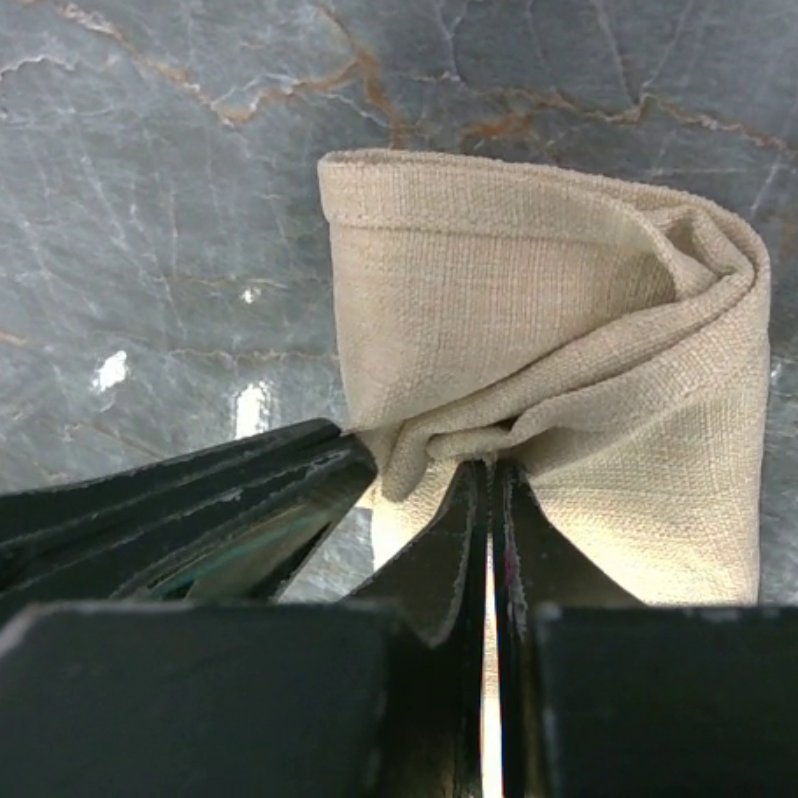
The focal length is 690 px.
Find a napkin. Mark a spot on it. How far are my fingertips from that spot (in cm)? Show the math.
Where the fingertips would meet: at (492, 474), depth ~ 14.9 cm
Napkin: at (558, 344), depth ~ 12.2 cm
Forward = object depth - fingertip depth = 12.2 - 14.9 = -2.7 cm
Right of the fingertips ~ 1.2 cm
Down from the fingertips ~ -2.7 cm
Total distance = sqrt(forward**2 + right**2 + down**2) = sqrt((-2.7)**2 + 1.2**2 + (-2.7)**2) = 4.0 cm
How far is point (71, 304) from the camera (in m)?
0.20
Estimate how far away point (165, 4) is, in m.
0.14
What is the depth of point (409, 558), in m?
0.09
